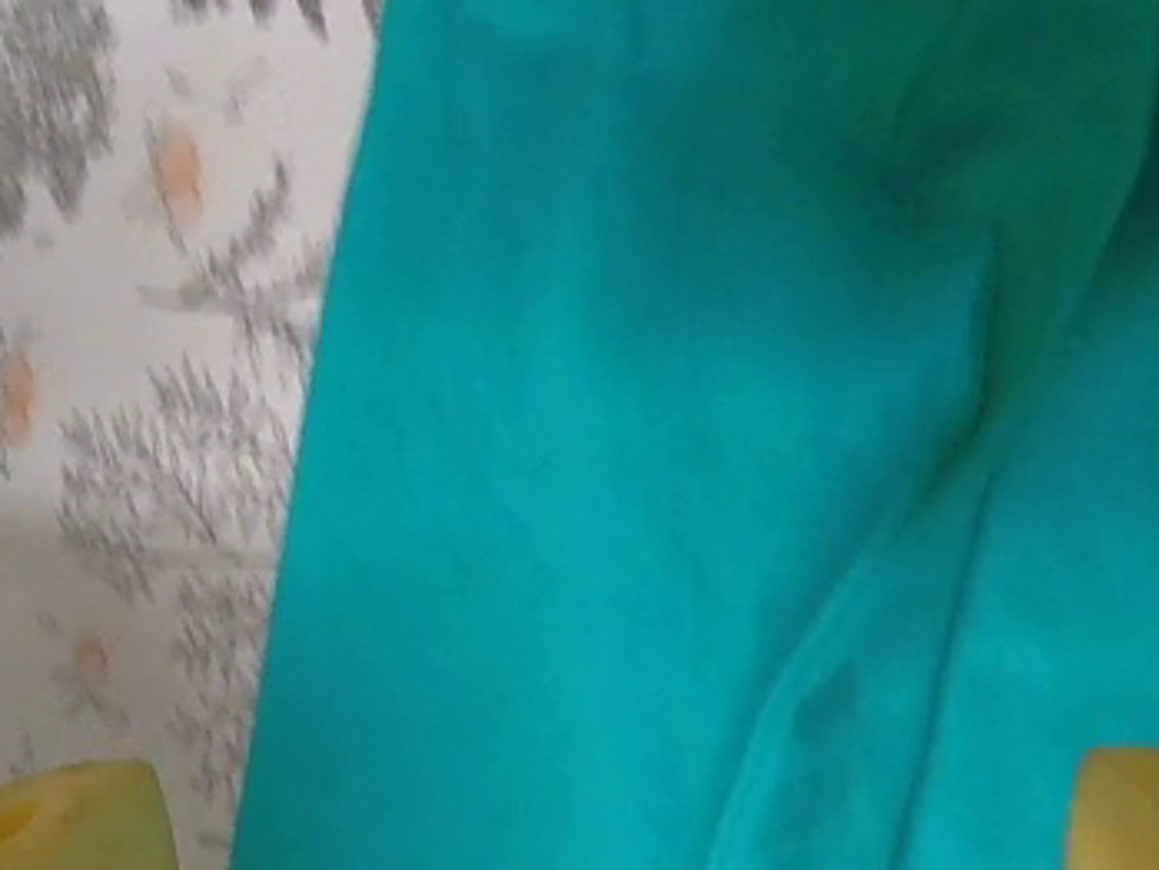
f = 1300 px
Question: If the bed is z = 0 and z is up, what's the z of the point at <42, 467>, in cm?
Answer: 0.0

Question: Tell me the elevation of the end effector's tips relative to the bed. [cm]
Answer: 7.2

